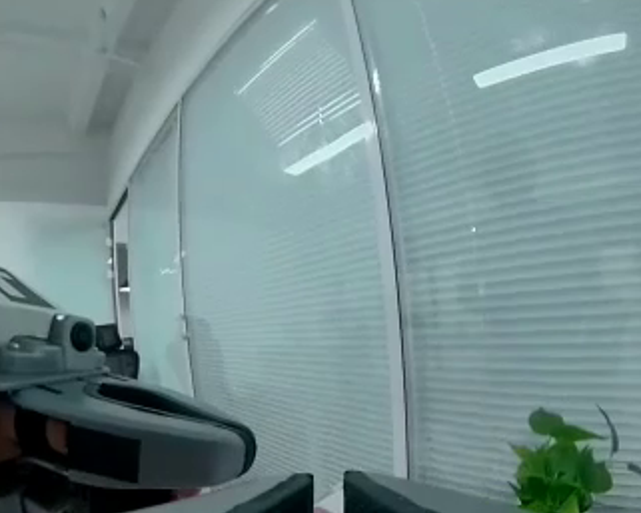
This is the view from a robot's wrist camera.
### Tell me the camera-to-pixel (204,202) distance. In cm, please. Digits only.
123.4

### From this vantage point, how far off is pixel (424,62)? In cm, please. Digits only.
61.6

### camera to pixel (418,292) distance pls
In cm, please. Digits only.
59.0

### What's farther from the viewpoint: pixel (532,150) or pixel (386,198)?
pixel (386,198)

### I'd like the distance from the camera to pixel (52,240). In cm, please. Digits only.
244.7

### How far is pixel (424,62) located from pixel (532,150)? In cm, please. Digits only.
31.5

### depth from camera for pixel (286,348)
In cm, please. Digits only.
84.4

